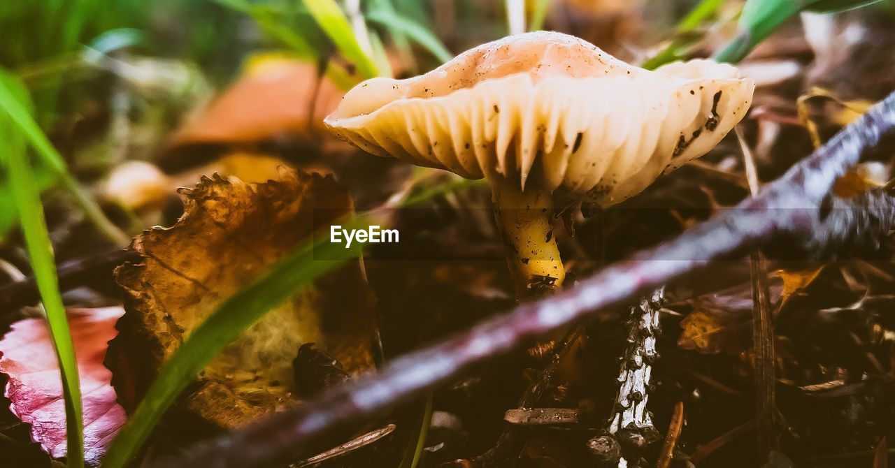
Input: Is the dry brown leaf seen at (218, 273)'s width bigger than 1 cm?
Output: Yep.
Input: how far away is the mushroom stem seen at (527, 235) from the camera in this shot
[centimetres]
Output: The mushroom stem seen at (527, 235) sits about 6.6 cm away.
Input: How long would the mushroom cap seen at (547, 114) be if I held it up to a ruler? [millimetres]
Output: Probably 42 mm.
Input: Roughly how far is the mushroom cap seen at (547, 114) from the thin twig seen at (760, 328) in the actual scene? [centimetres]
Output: 3.3 cm
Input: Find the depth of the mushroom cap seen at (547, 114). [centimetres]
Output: Maybe 5.2 cm.
